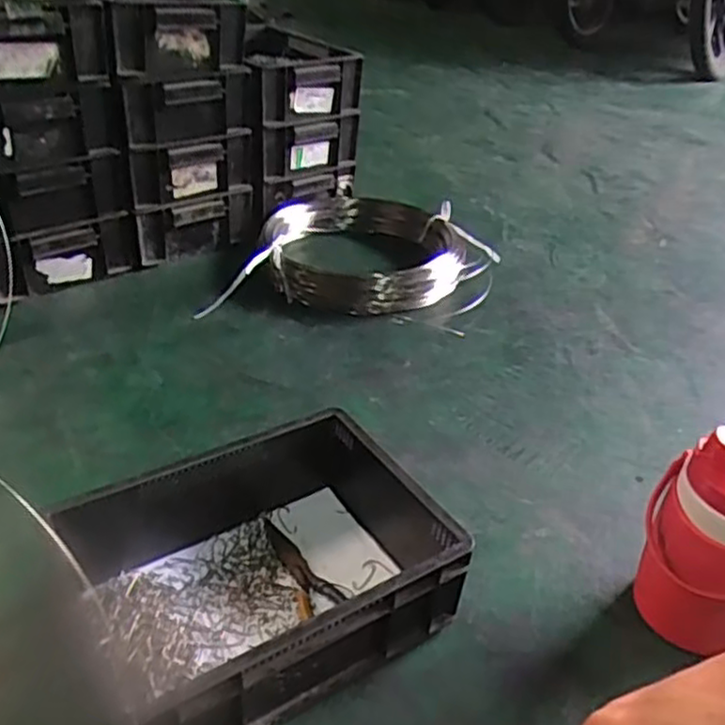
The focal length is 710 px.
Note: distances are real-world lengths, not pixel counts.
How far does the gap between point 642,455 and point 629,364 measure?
0.718 feet

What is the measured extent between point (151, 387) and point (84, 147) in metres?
0.422

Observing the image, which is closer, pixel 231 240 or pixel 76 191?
pixel 76 191

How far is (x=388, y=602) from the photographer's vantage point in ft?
2.029

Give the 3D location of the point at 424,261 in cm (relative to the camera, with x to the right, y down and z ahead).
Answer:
(11.7, -19.2, 135.5)

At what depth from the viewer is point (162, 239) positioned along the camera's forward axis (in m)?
1.303

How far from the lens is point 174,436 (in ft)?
3.005

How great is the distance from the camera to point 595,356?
3.762ft

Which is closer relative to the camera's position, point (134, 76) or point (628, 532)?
point (628, 532)

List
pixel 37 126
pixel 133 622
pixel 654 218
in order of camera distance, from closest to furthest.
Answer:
pixel 133 622
pixel 37 126
pixel 654 218

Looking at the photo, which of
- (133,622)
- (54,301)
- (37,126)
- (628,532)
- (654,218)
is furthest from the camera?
(654,218)

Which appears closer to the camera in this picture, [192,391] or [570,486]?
[570,486]

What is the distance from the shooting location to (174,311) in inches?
47.77

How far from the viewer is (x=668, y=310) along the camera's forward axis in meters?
1.312

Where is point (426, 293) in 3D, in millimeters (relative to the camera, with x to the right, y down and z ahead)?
(113, -121, 1251)

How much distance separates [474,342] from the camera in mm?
1173

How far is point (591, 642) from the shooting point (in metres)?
0.694

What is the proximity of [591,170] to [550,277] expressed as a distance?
0.641 m

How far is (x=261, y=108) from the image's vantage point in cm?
130.5

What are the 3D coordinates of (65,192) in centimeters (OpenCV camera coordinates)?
(-47.7, -27.4, 114.7)

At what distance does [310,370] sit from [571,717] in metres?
0.593

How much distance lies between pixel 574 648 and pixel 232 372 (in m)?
0.603

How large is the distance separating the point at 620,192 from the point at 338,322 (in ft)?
3.224
